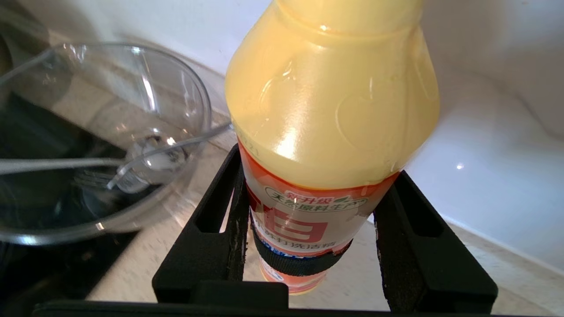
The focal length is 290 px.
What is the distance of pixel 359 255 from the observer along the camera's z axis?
273mm

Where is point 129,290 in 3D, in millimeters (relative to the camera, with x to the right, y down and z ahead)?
(-130, 109, 239)

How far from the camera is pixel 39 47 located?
34.5cm

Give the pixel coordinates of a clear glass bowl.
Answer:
(101,132)

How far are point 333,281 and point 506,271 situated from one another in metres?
0.171

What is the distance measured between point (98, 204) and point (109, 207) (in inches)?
0.42

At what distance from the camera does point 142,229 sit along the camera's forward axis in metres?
0.266

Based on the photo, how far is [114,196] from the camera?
268 mm

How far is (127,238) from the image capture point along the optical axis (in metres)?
0.260

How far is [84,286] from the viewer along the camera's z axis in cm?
23.5

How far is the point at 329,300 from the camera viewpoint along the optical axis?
251 mm

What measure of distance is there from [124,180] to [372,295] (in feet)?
0.826

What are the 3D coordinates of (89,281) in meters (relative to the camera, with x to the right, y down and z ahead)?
(-0.162, 0.100, 0.237)

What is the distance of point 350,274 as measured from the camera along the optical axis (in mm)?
264

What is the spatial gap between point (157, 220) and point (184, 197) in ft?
0.106
